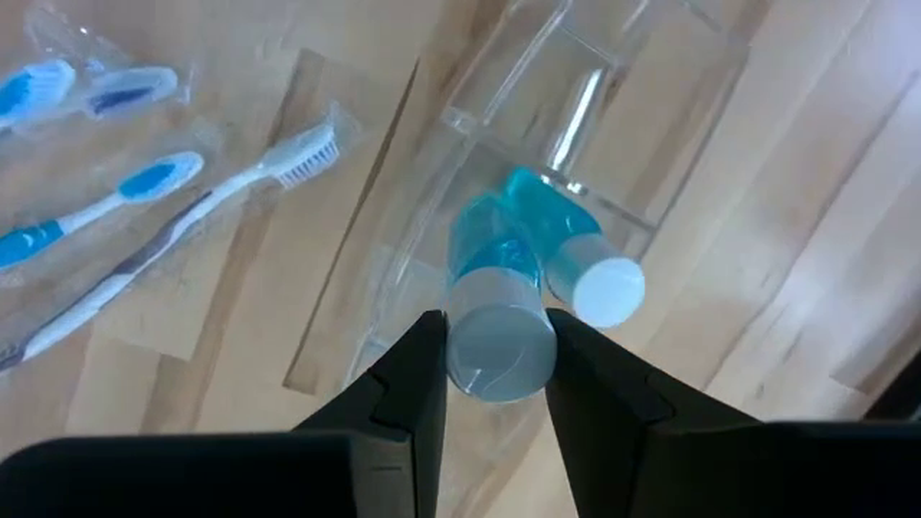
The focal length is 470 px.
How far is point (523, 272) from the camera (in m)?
0.113
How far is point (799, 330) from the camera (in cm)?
27.8
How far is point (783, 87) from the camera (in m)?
0.221
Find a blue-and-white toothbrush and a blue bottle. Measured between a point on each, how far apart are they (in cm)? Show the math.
Blue-and-white toothbrush: pixel (36, 87), depth ≈ 15.9 cm
Blue bottle: pixel (500, 335), depth ≈ 9.2 cm
Offset in the image plane ≈ 16.9 cm
Depth offset = 15.9 - 9.2 = 6.7 cm
Straight-line distance = √(offset in the image plane² + depth offset²) = √(16.9² + 6.7²) = 18.2 cm
